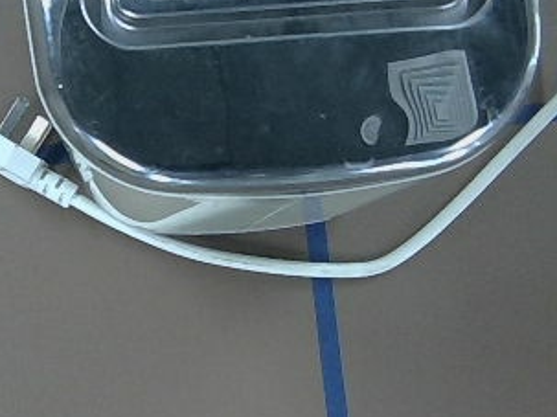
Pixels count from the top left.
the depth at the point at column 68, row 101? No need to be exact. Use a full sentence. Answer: The camera sees the point at column 68, row 101 at a depth of 9 in.
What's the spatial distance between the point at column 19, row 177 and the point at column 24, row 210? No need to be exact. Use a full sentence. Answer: The point at column 19, row 177 and the point at column 24, row 210 sit about 1 in from each other.
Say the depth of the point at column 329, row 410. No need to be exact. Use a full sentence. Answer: In this image, the depth of the point at column 329, row 410 is roughly 17 in.
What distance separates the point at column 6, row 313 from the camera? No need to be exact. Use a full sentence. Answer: The distance from the camera to the point at column 6, row 313 is 16 in.
